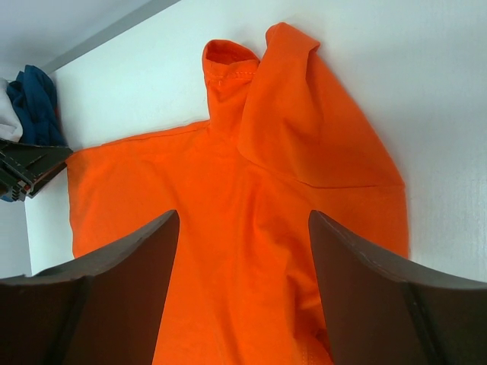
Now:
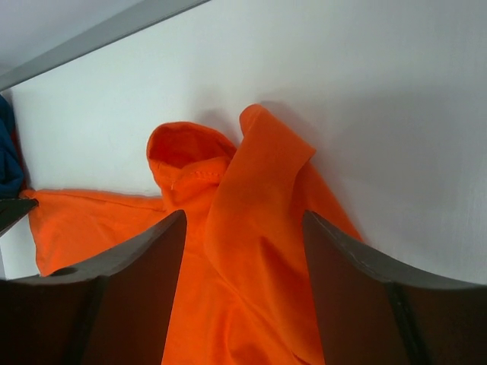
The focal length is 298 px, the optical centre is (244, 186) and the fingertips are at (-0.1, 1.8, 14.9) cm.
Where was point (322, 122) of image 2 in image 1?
[325, 23]
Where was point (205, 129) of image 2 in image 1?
[240, 47]
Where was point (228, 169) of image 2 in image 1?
[258, 68]
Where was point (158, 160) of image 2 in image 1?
[211, 60]
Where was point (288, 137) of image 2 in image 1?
[300, 37]
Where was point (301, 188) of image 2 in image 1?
[312, 77]
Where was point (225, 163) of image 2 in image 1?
[256, 64]
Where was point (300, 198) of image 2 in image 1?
[313, 84]
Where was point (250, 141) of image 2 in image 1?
[273, 46]
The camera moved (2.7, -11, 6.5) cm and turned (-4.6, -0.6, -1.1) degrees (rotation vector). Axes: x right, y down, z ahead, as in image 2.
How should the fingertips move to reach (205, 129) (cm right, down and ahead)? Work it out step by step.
Same point in image 1: (240, 47)
Lens distortion: small
Corrected for the turn = (240, 47) rotated by (4.6, 0.6, 1.1) degrees = (246, 17)
Disparity in y = 17 - 129 = -112 px
Pixels from centre = 17 - 186 = -169 px
Depth = (focal length * move down - pixels from centre * move ahead) / disparity = (298 * (-11) - (-169) * 6.5) / (-112) = (-3278 - (-1098.5)) / (-112) = -2179.5 / (-112) = 19.5 cm
Right of the camera = (x - centre x) * depth / focal length = (205 - 244) * 19.5 / 298 = -2.6 cm
Down from the camera = (y - centre y) * depth / focal length = (129 - 186) * 19.5 / 298 = -3.7 cm
Offset = (right, down, depth) - fingertips = (-2.6, -3.7, 19.5) - (-0.1, 1.8, 14.9) = (-2.5, -5.5, 4.6) cm
Between the fingers? no
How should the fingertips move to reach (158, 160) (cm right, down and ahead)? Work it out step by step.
Same point in image 1: (211, 60)
Lens distortion: small
Corrected for the turn = (211, 60) rotated by (4.6, 0.6, 1.1) degrees = (216, 30)
Disparity in y = 30 - 160 = -130 px
Pixels from centre = 30 - 186 = -156 px
Depth = (focal length * move down - pixels from centre * move ahead) / disparity = (298 * (-11) - (-156) * 6.5) / (-130) = (-3278 - (-1014)) / (-130) = -2264 / (-130) = 17.4 cm
Right of the camera = (x - centre x) * depth / focal length = (158 - 244) * 17.4 / 298 = -5.0 cm
Down from the camera = (y - centre y) * depth / focal length = (160 - 186) * 17.4 / 298 = -1.5 cm
Offset = (right, down, depth) - fingertips = (-5.0, -1.5, 17.4) - (-0.1, 1.8, 14.9) = (-4.9, -3.3, 2.5) cm
Between the fingers? no
